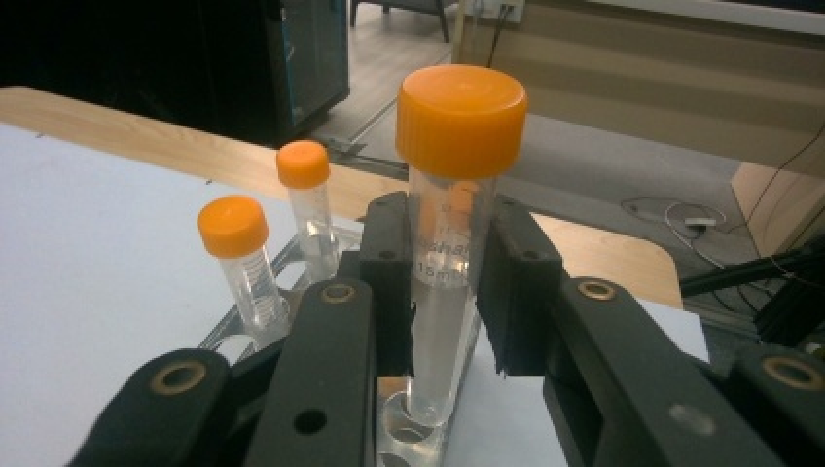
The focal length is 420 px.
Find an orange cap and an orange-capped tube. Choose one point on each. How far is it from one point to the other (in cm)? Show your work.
Orange cap: pixel (232, 228), depth ≈ 13.4 cm
Orange-capped tube: pixel (302, 160), depth ≈ 16.9 cm
Gap in the image plane ≈ 3.1 cm
Depth gap = 16.9 − 13.4 = 3.5 cm
Total distance = √(gap in the image plane² + depth gap²) = √(3.1² + 3.5²) = 4.7 cm
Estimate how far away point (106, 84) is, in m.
1.37
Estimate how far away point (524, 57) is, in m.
1.29
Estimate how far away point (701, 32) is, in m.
1.09
